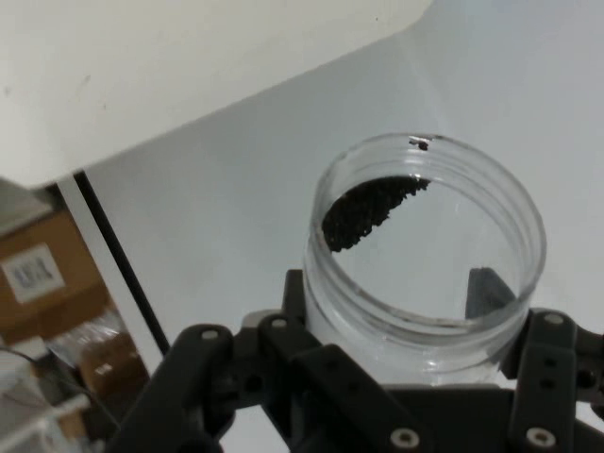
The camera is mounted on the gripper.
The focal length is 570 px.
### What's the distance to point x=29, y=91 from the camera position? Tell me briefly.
Roughly 49.2 centimeters.

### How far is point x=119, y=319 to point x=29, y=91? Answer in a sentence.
My estimate is 93.2 centimeters.

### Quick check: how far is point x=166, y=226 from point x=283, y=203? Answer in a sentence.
They're about 23.0 centimeters apart.

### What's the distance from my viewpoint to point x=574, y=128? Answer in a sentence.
That's 99.4 centimeters.

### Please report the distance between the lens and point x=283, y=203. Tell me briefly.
Roughly 110.2 centimeters from the viewpoint.

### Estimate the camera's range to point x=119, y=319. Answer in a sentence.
It's roughly 134.0 centimeters from the lens.

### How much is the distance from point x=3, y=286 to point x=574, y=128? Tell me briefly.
Somewhere around 115.5 centimeters.

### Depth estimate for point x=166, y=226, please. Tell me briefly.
Close to 110.4 centimeters.

